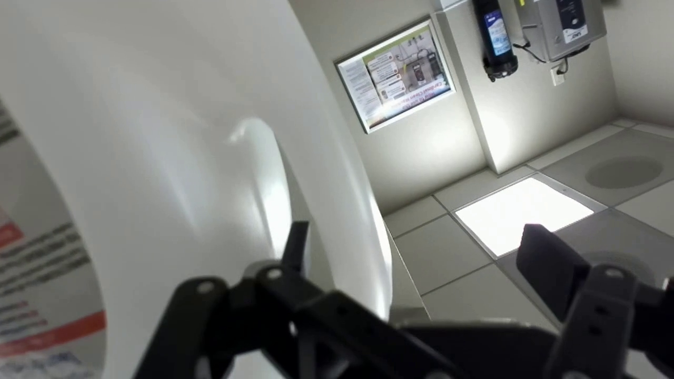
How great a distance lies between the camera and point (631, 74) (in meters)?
2.323

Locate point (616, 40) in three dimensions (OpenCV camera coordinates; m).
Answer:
(1.642, -0.889, 2.299)

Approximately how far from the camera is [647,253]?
1648 mm

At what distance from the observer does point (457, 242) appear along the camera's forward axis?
2191 millimetres

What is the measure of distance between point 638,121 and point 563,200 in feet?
2.876

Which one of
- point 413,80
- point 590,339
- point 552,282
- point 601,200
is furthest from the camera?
point 413,80

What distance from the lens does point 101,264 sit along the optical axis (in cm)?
10.7

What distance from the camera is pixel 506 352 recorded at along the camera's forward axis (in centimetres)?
8.6

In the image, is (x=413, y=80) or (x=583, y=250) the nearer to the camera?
(x=583, y=250)

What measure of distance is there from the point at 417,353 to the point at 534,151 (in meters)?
2.841

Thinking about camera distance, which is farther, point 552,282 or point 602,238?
point 602,238

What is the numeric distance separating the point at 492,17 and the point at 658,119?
1.182 m

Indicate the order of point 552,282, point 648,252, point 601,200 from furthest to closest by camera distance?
point 601,200
point 648,252
point 552,282

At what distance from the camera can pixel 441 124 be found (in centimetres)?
261.2

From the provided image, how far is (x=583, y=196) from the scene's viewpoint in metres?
2.087

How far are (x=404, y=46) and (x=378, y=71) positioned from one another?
0.219 m

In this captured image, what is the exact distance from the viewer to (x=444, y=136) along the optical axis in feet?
8.674

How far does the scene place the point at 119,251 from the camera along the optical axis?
0.107m

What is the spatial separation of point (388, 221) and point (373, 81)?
0.944m

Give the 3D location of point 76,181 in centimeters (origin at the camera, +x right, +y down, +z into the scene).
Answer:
(-6.7, -0.2, 9.9)

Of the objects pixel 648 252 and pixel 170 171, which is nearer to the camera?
pixel 170 171

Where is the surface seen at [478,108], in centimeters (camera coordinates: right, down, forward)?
(88.3, -51.8, 245.8)

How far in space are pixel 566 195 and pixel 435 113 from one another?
93.0cm
